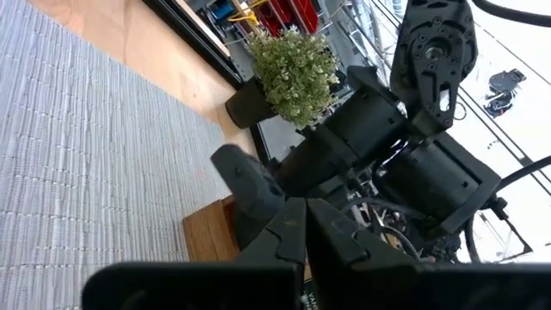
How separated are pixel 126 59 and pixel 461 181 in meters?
0.362

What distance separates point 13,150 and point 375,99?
0.254 meters

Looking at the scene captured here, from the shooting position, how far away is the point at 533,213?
2548 mm

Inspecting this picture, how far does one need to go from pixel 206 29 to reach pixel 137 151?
452 millimetres

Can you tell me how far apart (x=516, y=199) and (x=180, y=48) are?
3.313 metres

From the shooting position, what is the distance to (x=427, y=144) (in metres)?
0.217

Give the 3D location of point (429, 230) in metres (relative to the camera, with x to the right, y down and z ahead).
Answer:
(0.117, 0.058, 0.214)

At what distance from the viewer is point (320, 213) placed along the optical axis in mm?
86

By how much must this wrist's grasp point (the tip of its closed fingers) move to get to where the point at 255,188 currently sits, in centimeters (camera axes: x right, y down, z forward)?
(-2.5, 0.2, 6.5)

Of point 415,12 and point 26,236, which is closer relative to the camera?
point 26,236

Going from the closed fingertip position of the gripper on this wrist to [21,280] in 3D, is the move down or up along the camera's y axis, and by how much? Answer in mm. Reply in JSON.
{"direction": "down", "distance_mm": 47}

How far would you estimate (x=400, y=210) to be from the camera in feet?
0.736

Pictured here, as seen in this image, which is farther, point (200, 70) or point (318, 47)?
point (200, 70)

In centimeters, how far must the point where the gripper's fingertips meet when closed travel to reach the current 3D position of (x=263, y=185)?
7.2

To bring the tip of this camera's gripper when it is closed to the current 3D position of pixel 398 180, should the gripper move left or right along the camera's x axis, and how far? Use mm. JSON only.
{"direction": "right", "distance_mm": 85}

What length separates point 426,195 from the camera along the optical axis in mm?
211

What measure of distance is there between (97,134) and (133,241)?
0.314ft

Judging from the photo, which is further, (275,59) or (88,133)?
(275,59)

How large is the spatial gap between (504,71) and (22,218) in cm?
398.9

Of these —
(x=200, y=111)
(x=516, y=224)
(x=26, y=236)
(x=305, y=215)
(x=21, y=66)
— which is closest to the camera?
(x=305, y=215)

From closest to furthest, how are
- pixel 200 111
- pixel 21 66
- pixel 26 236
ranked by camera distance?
pixel 26 236, pixel 21 66, pixel 200 111

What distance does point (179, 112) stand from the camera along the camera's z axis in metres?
0.374

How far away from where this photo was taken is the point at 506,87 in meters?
2.984

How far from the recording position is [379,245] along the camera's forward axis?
65 mm

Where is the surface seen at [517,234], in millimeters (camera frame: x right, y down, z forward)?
(2233, 745, 2573)

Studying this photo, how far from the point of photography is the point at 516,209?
262.2cm

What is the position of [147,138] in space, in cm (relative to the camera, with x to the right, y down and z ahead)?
(-13.7, -1.7, 29.1)
